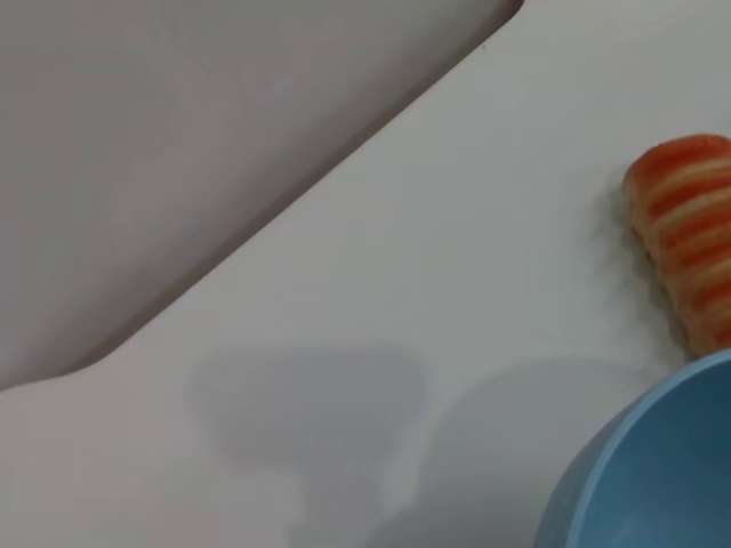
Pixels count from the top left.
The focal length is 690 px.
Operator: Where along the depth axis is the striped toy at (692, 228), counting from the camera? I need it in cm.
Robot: 29.7 cm.
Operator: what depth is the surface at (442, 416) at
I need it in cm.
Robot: 30.1 cm.
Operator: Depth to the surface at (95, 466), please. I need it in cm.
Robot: 30.2 cm.
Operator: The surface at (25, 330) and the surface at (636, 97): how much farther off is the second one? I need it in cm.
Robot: 5.5 cm.
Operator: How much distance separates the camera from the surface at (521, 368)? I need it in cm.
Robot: 30.9 cm.
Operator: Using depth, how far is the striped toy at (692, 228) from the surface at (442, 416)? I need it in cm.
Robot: 13.2 cm.
